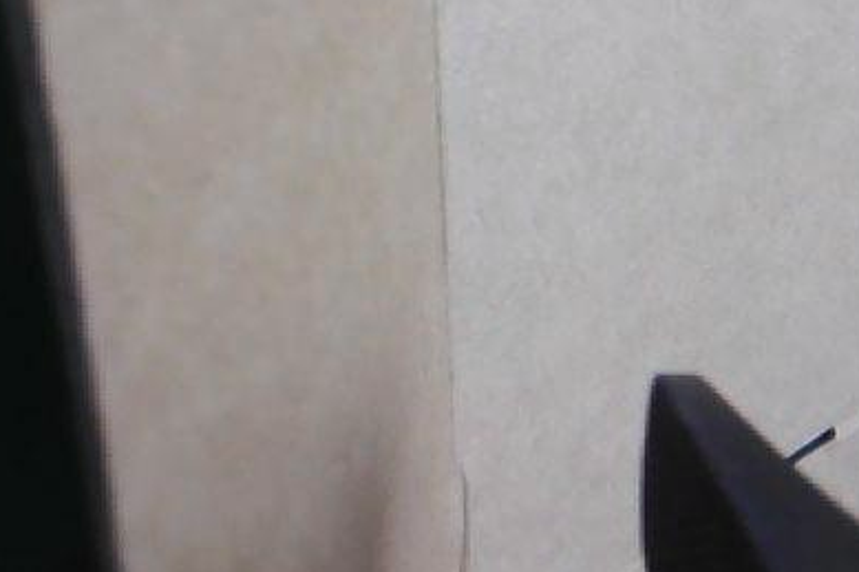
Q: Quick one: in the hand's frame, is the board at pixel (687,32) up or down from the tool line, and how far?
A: Up 2.5 centimetres.
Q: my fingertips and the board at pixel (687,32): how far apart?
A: 11.1 centimetres.
